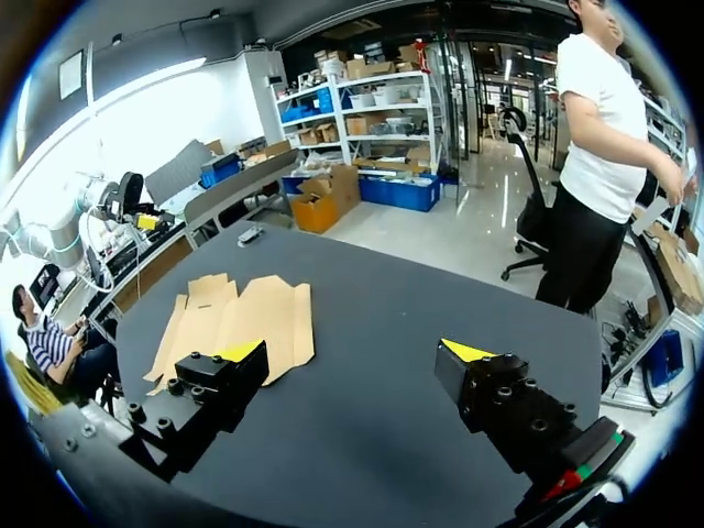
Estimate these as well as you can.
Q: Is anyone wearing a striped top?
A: Yes, the seated person
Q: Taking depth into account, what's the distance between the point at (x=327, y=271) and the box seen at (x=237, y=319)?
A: They're about 0.23 metres apart.
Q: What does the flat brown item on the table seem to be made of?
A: Brown cardboard
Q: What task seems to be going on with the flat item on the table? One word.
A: Folding
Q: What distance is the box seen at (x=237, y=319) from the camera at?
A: Its depth is about 0.44 metres.
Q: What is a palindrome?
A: A palindrome is a word or phrase that reads the same forwards and backwards.
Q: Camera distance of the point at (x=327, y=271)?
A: That's 0.52 metres.
